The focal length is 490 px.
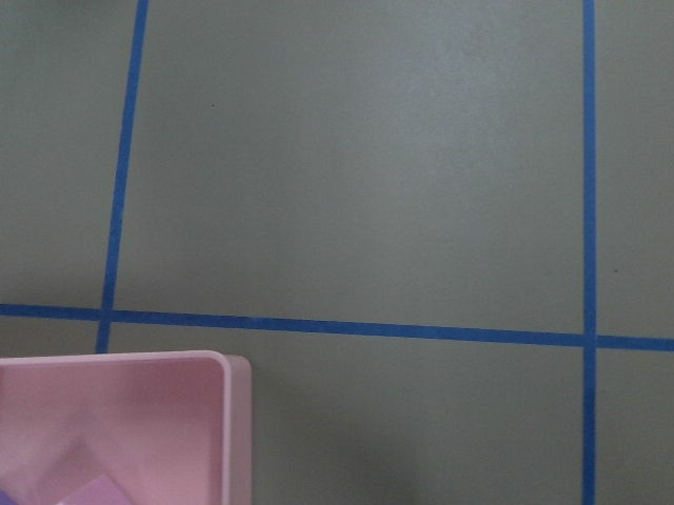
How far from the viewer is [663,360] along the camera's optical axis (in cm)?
38.4

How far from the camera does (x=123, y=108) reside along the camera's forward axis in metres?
0.431

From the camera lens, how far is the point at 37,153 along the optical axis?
428 millimetres

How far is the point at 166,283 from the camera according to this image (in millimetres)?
407

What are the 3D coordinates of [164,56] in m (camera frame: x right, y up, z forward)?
(-0.155, 0.175, 0.436)

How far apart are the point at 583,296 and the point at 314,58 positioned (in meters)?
0.305

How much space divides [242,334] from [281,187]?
127mm

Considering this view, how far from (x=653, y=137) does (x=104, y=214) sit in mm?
472

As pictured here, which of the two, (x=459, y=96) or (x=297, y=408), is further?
(x=459, y=96)

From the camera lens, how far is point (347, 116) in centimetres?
42.2

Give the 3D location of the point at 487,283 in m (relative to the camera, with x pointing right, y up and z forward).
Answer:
(0.123, -0.027, 0.397)

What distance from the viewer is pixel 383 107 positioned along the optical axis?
0.421 meters

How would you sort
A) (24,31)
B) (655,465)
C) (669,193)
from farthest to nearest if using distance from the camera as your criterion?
(24,31) > (669,193) > (655,465)

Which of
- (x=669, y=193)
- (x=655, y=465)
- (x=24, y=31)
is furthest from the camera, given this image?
(x=24, y=31)

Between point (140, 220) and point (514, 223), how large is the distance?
1.036 ft

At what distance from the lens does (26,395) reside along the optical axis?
15.56 inches

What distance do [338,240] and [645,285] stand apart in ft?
0.825

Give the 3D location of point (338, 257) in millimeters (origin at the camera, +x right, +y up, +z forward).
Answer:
(1, -5, 405)

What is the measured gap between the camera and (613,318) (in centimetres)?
39.0

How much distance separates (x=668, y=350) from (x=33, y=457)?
20.27 inches

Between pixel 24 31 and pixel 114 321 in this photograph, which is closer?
pixel 114 321

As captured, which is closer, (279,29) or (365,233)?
(365,233)

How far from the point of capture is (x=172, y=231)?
1.356 feet
